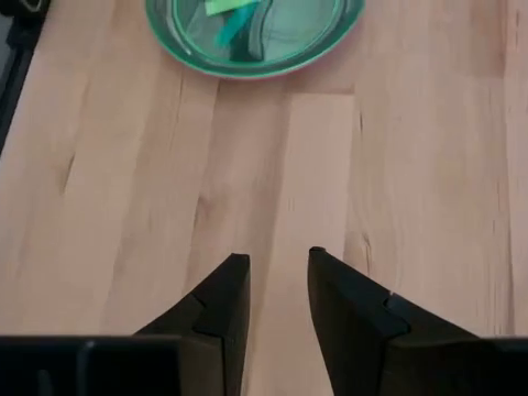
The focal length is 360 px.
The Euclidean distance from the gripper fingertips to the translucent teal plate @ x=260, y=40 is one hundred eighty-five millimetres.
